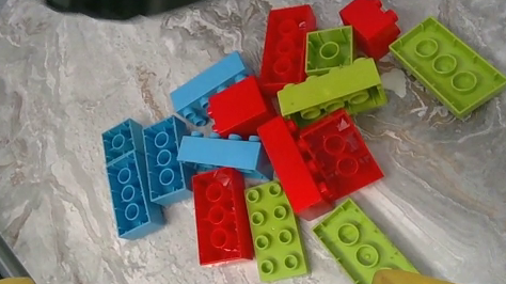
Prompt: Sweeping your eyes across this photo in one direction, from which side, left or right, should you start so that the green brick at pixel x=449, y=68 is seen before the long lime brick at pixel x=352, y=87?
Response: right

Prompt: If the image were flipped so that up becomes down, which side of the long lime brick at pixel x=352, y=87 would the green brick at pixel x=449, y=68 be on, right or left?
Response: right

